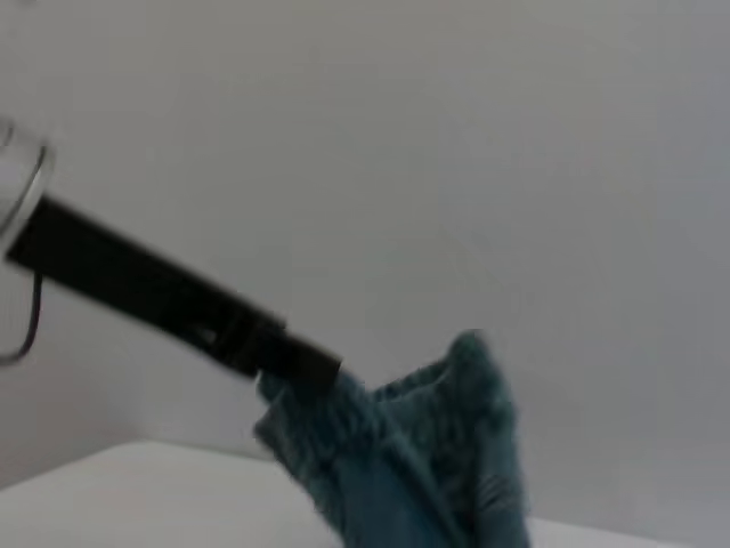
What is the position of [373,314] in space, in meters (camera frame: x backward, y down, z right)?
(-0.491, 0.028, 0.000)

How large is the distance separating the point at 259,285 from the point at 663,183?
292 millimetres

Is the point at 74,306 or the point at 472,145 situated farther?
the point at 74,306

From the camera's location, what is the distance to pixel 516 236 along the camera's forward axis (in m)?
0.432

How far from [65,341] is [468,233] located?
449mm

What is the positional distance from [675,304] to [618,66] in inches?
5.46

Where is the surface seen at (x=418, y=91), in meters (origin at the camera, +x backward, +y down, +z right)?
(-0.433, -0.115, 0.028)

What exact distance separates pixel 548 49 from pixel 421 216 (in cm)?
12.6

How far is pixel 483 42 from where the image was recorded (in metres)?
0.410

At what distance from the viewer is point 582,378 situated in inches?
17.14

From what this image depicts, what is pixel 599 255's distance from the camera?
16.29 inches

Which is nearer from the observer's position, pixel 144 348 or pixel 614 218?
pixel 614 218

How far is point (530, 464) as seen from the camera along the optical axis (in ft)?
1.534

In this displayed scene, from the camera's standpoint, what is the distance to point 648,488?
1.410 ft

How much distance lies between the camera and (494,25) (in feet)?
1.330

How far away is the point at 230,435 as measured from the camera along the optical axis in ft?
2.007
